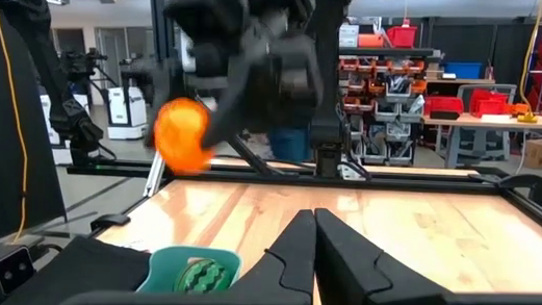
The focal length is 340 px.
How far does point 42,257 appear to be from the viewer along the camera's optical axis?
444 millimetres

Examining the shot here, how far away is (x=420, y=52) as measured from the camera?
207.1cm

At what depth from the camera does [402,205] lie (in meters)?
0.636

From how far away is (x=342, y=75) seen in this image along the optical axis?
2186mm

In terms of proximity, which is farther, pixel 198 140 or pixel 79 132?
pixel 79 132

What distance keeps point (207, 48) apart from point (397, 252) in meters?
0.377

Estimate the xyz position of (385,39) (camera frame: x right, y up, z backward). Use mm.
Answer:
(722, 714, -2133)

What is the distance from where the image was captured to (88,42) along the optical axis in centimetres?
467.8

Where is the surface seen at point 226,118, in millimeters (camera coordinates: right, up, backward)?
(-34, 26, -258)

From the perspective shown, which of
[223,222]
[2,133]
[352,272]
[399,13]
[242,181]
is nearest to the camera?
[352,272]

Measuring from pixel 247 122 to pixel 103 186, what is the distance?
10.305ft

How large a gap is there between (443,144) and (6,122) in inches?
142.55

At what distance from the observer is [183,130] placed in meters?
0.248

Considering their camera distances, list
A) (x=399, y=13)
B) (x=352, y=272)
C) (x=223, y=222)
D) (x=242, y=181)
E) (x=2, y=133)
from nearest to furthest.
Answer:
(x=352, y=272)
(x=223, y=222)
(x=242, y=181)
(x=2, y=133)
(x=399, y=13)

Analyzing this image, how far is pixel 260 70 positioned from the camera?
0.267m

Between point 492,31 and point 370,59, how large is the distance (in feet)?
8.332

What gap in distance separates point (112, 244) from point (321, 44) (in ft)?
1.638

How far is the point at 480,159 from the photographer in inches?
112.01

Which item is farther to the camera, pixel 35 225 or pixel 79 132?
pixel 35 225

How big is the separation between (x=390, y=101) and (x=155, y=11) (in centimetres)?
173.0

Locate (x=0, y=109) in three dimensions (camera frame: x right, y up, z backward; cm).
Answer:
(-167.2, 26.3, -211.5)

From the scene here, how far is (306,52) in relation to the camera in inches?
10.29
